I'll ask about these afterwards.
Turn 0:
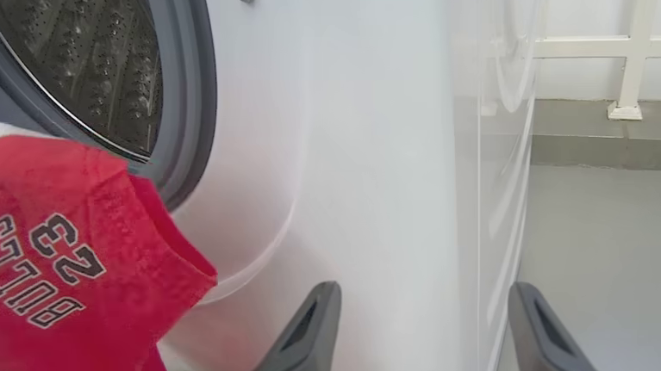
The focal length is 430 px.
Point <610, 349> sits forty-eight centimetres from the camera.
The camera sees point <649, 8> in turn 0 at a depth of eighty-two centimetres.
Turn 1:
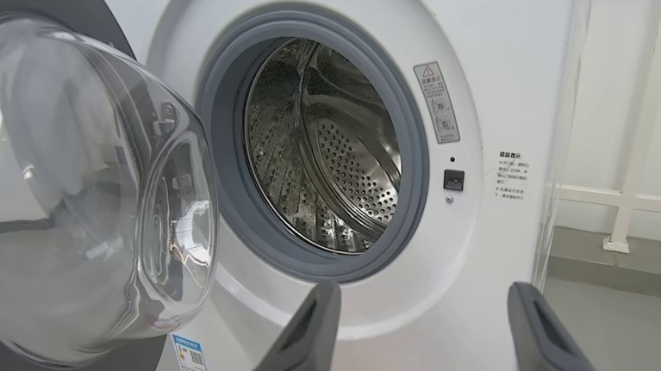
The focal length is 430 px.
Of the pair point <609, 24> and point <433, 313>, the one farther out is point <609, 24>.
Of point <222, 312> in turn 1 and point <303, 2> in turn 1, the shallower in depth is point <303, 2> in turn 1.
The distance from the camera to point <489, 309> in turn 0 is thirty-three centimetres.
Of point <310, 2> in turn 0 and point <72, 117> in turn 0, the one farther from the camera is point <72, 117> in turn 0.
